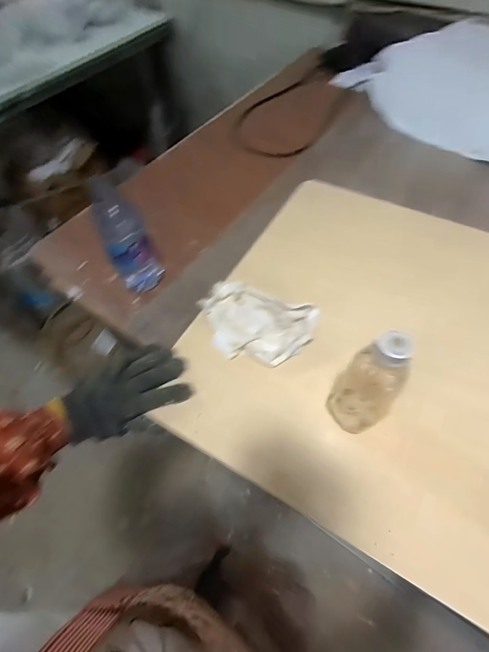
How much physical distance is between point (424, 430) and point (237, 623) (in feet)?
1.698

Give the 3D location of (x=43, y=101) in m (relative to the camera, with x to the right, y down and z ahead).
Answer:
(-0.659, -0.737, 1.074)

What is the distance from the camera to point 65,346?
1.454 meters

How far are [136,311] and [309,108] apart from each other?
0.859 m

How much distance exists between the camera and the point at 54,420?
37.5 cm

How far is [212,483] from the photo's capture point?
45.27 inches

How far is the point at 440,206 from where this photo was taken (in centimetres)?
64.3

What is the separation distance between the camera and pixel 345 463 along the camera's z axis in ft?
2.479

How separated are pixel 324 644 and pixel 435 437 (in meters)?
0.722

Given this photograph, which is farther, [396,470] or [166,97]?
[166,97]

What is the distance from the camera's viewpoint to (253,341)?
440 millimetres

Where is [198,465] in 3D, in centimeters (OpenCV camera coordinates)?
(-16.2, 49.1, 115.3)

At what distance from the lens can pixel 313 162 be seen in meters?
0.706

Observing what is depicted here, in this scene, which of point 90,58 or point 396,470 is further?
point 90,58

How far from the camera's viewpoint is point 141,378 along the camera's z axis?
419mm

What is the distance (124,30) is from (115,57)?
4.83 inches

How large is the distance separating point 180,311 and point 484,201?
0.623m

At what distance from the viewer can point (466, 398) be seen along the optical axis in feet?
2.188

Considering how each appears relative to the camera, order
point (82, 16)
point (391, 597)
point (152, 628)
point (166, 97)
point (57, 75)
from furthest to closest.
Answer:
point (166, 97) → point (82, 16) → point (57, 75) → point (391, 597) → point (152, 628)

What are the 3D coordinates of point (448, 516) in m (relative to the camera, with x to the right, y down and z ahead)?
(0.401, 0.375, 0.644)

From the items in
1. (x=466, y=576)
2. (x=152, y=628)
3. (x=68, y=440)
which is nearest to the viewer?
(x=152, y=628)

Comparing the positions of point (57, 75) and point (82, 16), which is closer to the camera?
point (57, 75)

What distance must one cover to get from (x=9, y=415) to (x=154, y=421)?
15.4 cm
